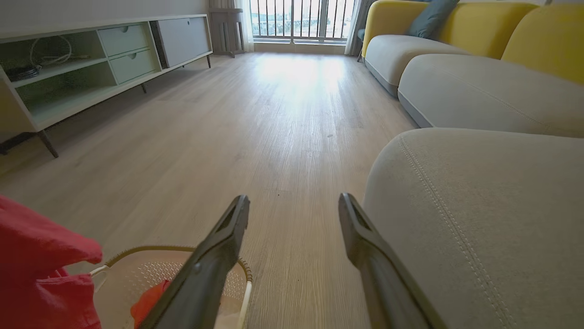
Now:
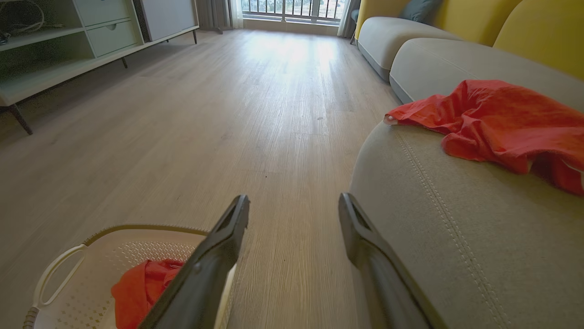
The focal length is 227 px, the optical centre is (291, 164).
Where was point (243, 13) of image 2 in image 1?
[254, 38]
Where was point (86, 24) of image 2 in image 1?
[109, 55]
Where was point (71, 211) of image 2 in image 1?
[93, 231]
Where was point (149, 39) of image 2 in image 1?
[167, 65]
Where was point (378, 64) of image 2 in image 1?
[386, 80]
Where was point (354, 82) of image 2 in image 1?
[363, 98]
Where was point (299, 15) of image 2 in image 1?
[306, 36]
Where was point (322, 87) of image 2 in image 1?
[331, 104]
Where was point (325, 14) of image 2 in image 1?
[332, 34]
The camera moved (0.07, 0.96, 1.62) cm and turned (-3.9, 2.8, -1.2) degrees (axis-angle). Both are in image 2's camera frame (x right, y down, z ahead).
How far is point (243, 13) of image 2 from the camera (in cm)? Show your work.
Same point in image 1: (254, 38)
Lens distortion: small
Without the rotation = (254, 38) rotated by (3.9, -2.8, 1.2) degrees = (244, 15)
Shift in y = 15 - 13 = 2 px, too small to triangulate
Depth by eye: about 328.1 cm
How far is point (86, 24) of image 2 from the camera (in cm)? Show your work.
Same point in image 1: (109, 55)
Lens distortion: too large to triangulate
Depth by eye: about 113.1 cm
